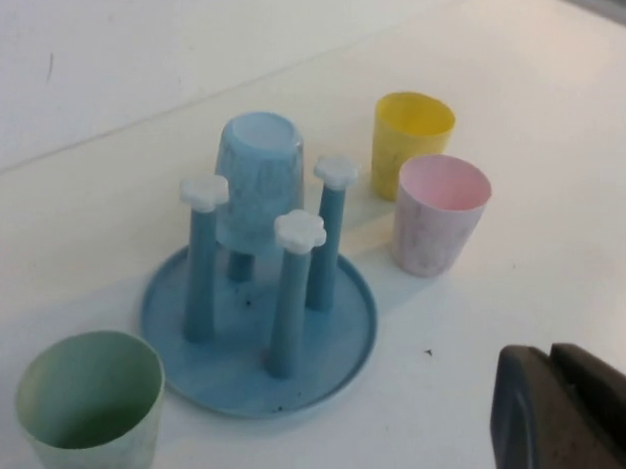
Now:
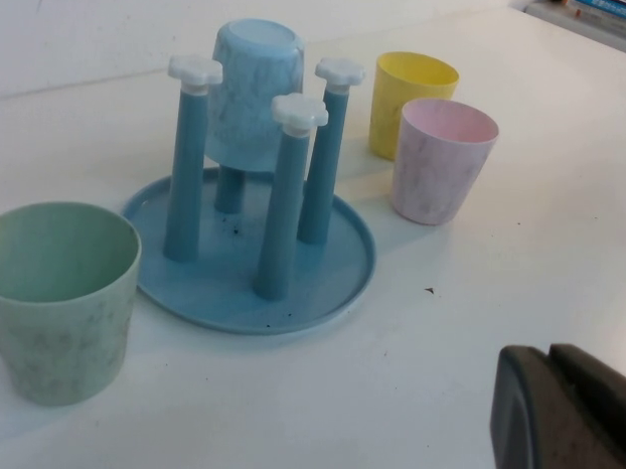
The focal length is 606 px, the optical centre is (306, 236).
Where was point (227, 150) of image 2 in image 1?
[237, 238]
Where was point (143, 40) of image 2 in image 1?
[150, 89]
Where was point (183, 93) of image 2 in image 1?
[193, 210]
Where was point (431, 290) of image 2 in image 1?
[429, 352]
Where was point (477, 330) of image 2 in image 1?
[473, 394]
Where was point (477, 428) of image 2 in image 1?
out of view
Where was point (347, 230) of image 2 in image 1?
[351, 291]
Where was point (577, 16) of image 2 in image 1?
out of view
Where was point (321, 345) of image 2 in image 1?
[329, 423]
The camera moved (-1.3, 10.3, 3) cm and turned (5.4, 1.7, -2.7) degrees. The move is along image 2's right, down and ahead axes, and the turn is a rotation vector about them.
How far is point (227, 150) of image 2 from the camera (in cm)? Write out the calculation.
Match in image 1: (237, 238)
Lens distortion: small
Corrected for the turn = (237, 238) rotated by (-5.4, -1.7, 2.7) degrees = (217, 292)
Shift in y = 292 − 150 = 142 px
Pixels from centre = 292 − 236 = 56 px
Depth = (focal length × move down − pixels from centre × move ahead) / shift = (606 × 10.3 − 56 × 3) / 142 = (6241.8 − 168) / 142 = 6073.8 / 142 = 42.8 cm
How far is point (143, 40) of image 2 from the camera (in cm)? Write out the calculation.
Match in image 1: (150, 89)
Lens distortion: small
Corrected for the turn = (150, 89) rotated by (-5.4, -1.7, 2.7) degrees = (140, 140)
Shift in y = 140 − 40 = 100 px
Pixels from centre = 140 − 236 = -96 px
Depth = (focal length × move down − pixels from centre × move ahead) / shift = (606 × 10.3 − (-96) × 3) / 100 = (6241.8 − (-288)) / 100 = 6529.8 / 100 = 65.3 cm
